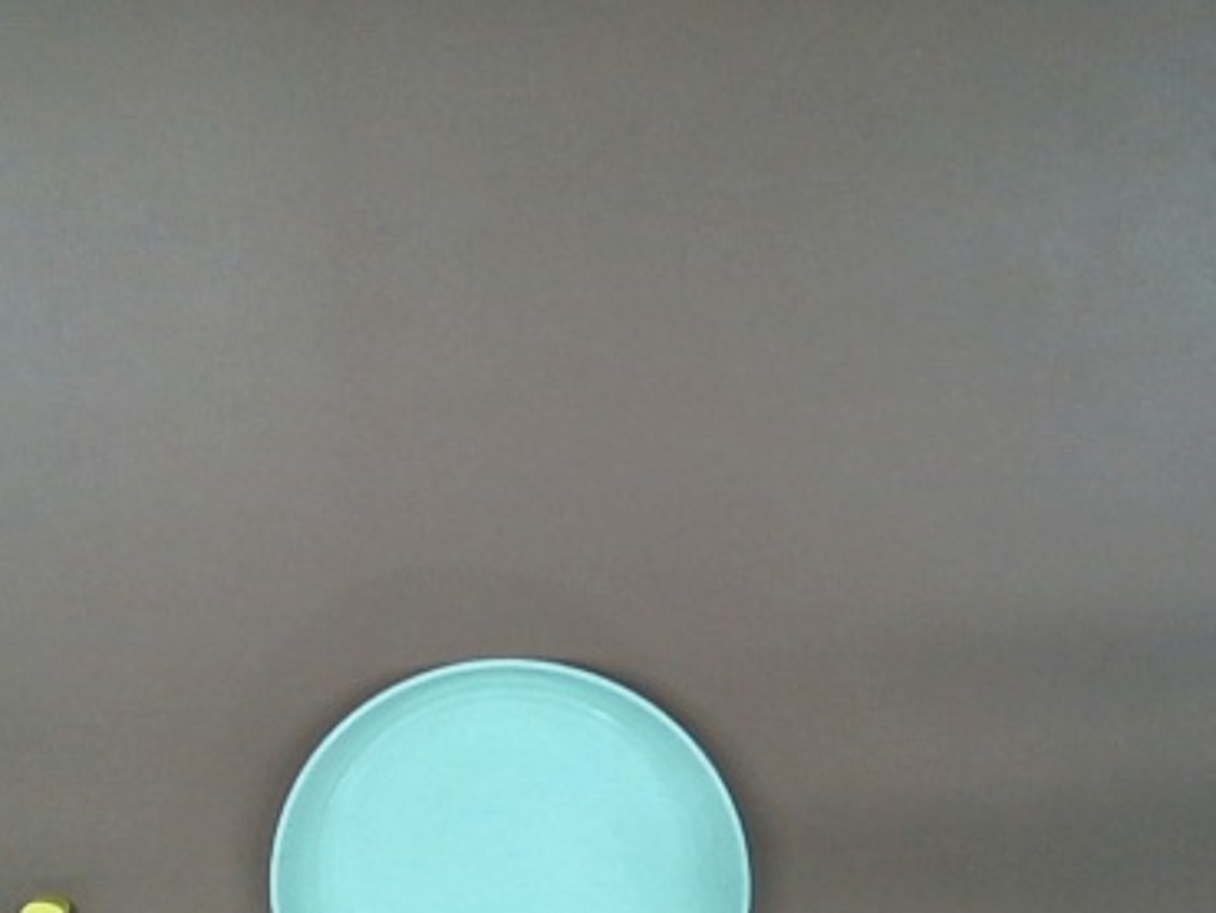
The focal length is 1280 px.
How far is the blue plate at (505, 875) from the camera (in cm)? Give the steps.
Real span ≈ 19.8 cm
Opposite edges: (271, 886), (749, 886)
Apparent span = 749 − 271 = 478 px
Distance from the camera = focal length × real span / apparent span = 1280 × 19.8 / 478 = 53.0 cm
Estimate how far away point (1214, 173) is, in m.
0.490
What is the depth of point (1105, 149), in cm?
49.0
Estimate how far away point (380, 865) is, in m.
0.551
